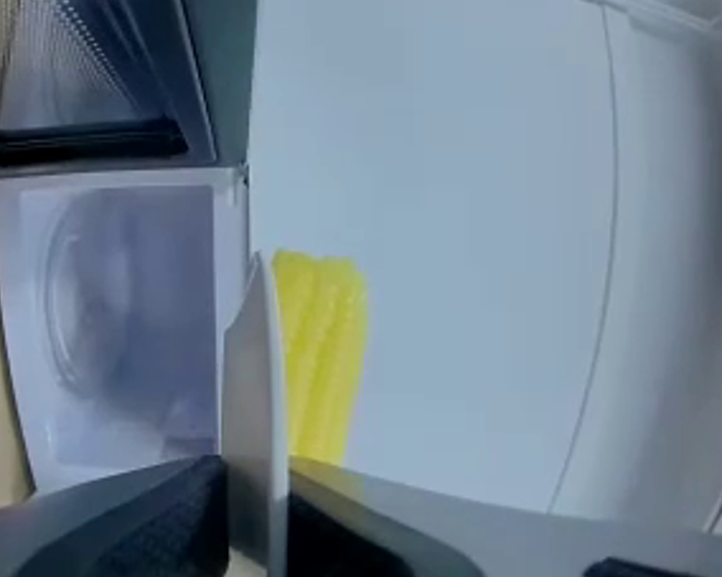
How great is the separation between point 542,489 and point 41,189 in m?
1.606

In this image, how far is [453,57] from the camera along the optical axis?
0.864 meters

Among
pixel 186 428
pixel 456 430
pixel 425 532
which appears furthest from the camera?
pixel 456 430

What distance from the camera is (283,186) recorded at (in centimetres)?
79.2

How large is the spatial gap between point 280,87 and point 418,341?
674 mm

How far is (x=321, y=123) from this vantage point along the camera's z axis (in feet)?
2.596

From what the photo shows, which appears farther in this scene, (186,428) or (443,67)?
(443,67)

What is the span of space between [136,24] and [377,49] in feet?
2.769

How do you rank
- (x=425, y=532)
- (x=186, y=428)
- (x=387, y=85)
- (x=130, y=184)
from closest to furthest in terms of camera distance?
(x=425, y=532) → (x=130, y=184) → (x=186, y=428) → (x=387, y=85)

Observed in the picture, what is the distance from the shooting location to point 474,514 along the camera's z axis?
0.076m

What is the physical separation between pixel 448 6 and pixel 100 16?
1.004m

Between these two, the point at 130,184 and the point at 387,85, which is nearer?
the point at 130,184

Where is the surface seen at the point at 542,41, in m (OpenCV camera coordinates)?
(0.525, -0.633, 0.942)

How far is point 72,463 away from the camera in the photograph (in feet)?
0.925

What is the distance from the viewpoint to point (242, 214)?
285mm

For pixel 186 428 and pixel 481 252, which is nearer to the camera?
pixel 186 428

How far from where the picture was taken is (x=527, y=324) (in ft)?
3.578

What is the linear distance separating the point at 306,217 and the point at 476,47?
1.975ft

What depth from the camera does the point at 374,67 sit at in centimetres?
80.6

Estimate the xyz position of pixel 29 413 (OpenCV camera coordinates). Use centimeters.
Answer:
(-29.5, 12.5, 25.7)

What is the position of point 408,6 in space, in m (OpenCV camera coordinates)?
(0.149, -0.647, 0.803)

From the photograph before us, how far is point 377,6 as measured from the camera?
77.9 cm

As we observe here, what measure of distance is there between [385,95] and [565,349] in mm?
883
